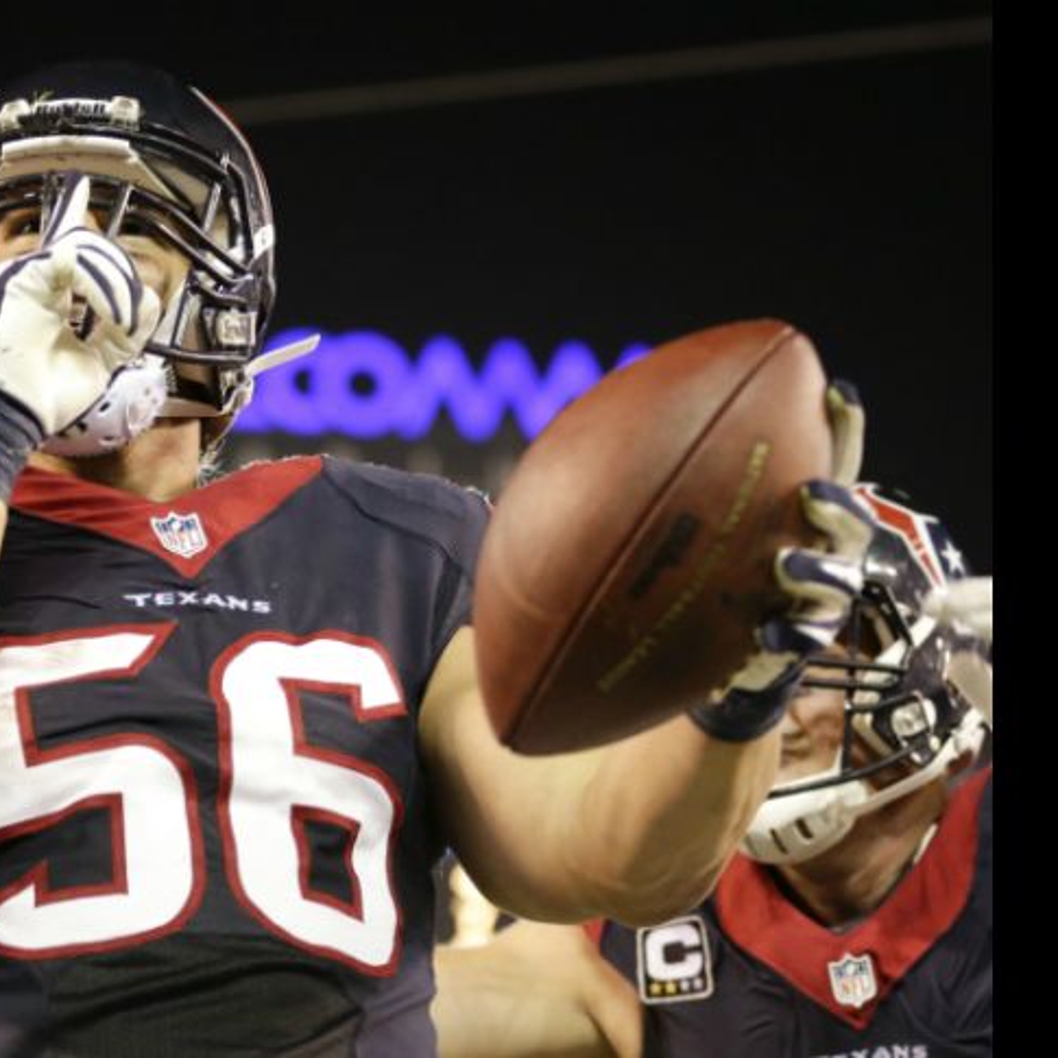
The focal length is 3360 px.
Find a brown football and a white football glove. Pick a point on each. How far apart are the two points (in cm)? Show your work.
Brown football: pixel (648, 535), depth ≈ 182.4 cm
White football glove: pixel (806, 587), depth ≈ 179.1 cm
Difference across the image ≈ 8.5 cm
Depth difference = 182.4 - 179.1 = 3.3 cm
Straight-line distance = sqrt(difference across the image^2 + depth difference^2) = sqrt(8.5^2 + 3.3^2) = 9.1 cm
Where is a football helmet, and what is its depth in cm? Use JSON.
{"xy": [131, 195], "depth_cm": 217.6}
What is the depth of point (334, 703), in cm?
206.0
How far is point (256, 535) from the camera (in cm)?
216.1
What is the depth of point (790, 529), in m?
1.815
